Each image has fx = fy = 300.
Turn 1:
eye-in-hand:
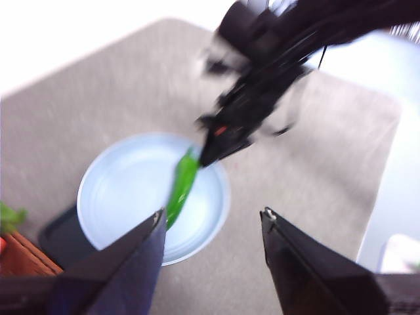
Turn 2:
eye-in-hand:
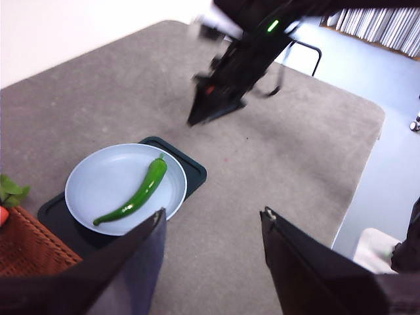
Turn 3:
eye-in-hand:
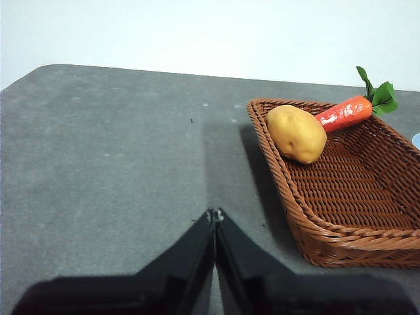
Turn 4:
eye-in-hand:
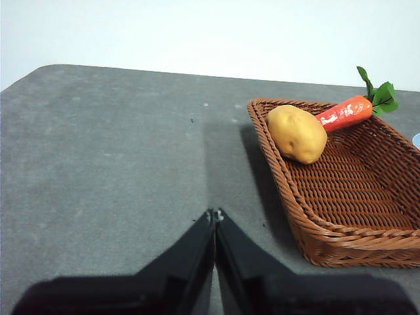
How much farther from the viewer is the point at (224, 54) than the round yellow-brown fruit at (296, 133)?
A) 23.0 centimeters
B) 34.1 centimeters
B
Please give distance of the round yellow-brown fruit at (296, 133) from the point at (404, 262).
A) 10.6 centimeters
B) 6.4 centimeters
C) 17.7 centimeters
C
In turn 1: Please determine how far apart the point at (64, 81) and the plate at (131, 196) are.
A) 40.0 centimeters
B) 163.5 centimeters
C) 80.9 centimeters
A
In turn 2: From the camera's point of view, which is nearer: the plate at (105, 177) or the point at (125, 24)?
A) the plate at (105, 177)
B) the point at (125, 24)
A
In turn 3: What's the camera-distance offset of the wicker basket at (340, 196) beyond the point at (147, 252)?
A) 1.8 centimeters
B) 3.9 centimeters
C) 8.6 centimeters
C
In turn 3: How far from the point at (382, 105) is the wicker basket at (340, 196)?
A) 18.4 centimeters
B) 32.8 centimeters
A
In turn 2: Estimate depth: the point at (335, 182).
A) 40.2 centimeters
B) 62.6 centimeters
B
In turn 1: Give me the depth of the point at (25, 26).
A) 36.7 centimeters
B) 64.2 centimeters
B
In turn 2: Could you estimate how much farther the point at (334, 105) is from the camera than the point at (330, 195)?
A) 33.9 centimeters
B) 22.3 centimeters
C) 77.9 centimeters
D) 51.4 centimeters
B
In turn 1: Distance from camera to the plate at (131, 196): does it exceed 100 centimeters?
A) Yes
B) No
B
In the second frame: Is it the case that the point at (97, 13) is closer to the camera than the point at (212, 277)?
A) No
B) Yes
A
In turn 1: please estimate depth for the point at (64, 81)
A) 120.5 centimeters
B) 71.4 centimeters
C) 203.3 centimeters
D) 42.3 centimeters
B
